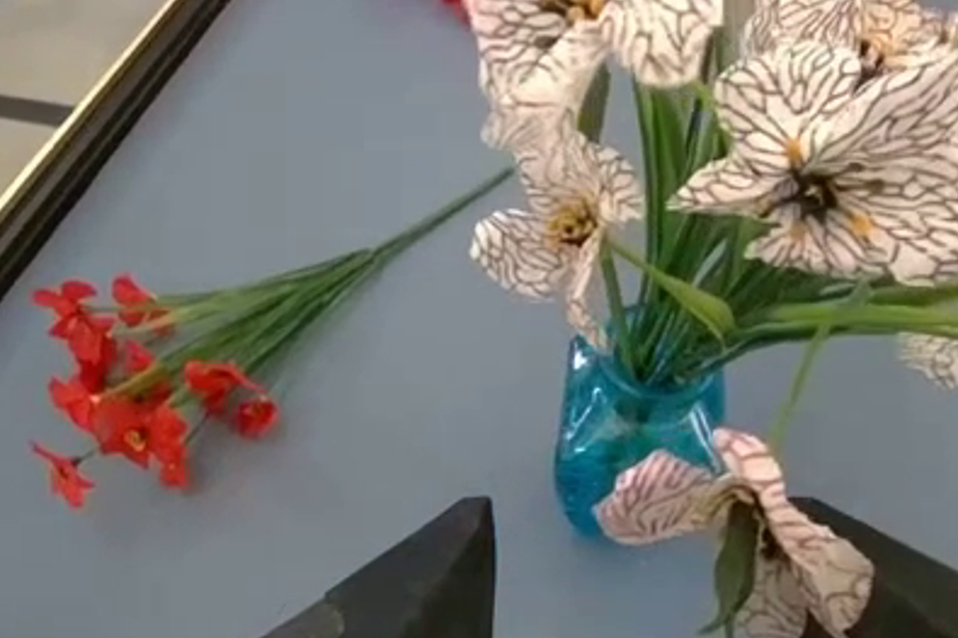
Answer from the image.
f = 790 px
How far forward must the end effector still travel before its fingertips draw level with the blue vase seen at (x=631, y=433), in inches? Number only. 7.3
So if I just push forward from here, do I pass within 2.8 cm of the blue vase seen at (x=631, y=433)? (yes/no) no
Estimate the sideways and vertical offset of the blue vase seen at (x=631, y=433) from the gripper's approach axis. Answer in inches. 0.6 to the right and 2.4 down
